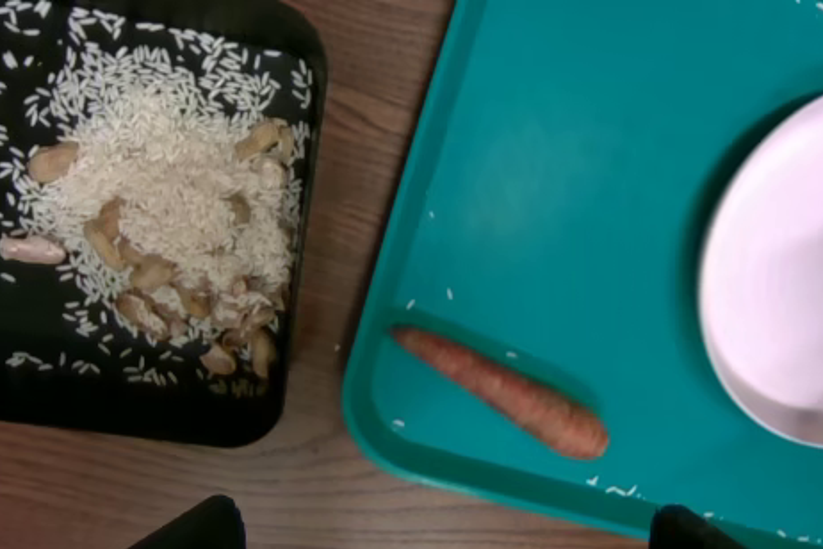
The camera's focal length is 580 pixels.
Operator: How much more forward travel do the fingers need to be level with the teal tray at (608, 100) (mm)? A rough figure will do.
Robot: roughly 226 millimeters
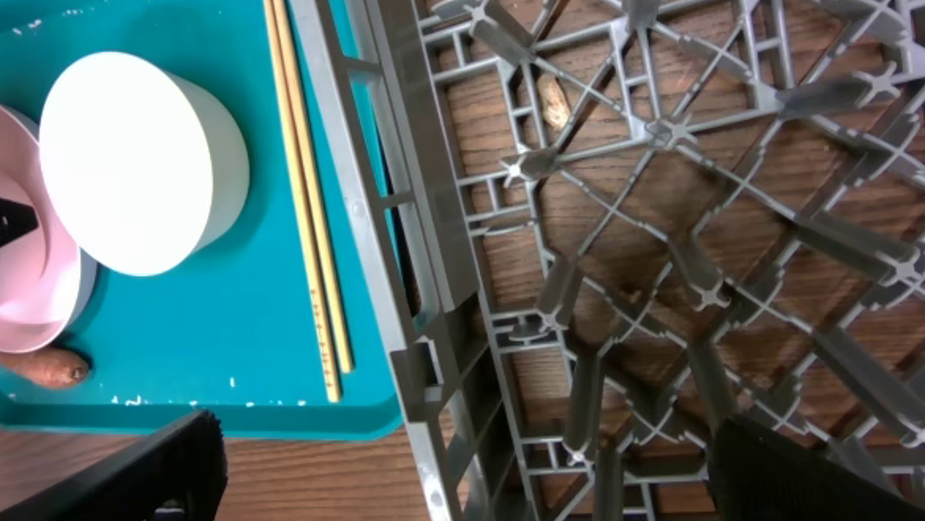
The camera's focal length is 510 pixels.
Operator: How much more forward travel do the fingers need to be level with the carrot at (51, 365) (mm)? A rough figure will do.
Robot: roughly 225 millimeters
